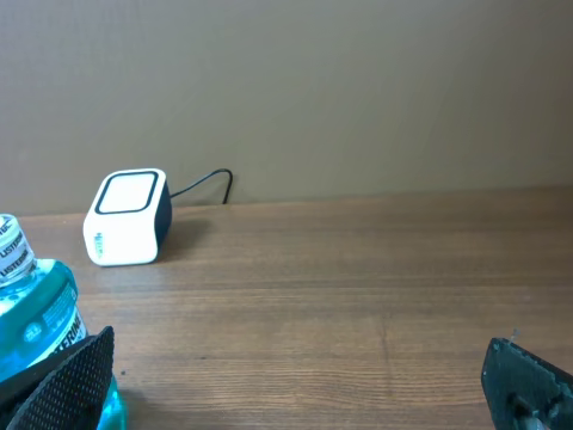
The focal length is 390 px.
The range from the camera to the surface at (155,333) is 375mm.
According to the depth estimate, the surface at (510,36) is 515mm from the camera.
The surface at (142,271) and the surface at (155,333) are 122mm apart.
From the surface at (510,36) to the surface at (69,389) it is 625mm.
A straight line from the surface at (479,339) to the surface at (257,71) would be 439mm long.
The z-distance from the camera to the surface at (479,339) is 333mm.
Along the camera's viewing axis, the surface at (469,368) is 307mm out.
